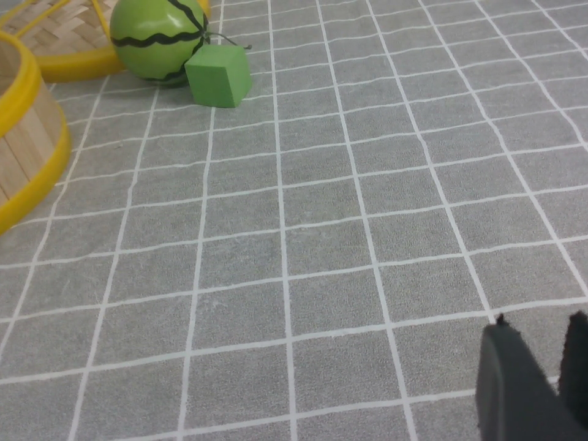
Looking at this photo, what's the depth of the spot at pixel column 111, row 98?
It's 47.4 cm away.
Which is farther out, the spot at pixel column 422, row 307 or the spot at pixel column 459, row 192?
The spot at pixel column 459, row 192 is further away.
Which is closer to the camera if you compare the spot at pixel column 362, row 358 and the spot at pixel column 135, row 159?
The spot at pixel column 362, row 358 sits closer.
